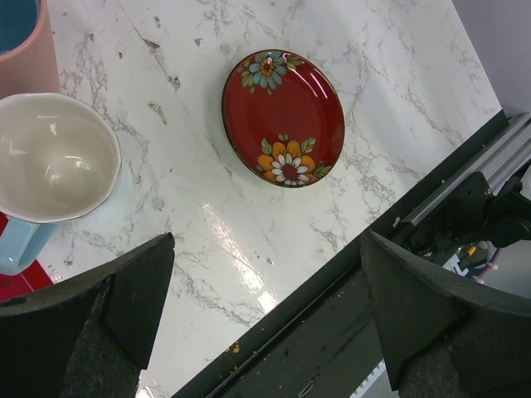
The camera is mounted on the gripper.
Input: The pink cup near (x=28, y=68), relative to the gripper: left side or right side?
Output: left
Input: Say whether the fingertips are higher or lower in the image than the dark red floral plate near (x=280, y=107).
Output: lower
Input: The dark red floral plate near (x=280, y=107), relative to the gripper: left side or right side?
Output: right
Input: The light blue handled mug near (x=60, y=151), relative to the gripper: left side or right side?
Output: left
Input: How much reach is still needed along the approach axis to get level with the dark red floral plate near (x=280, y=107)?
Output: 0.244m
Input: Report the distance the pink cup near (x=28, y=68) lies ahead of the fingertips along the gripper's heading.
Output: 0.118m
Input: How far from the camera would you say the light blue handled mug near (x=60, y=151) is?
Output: 0.292m
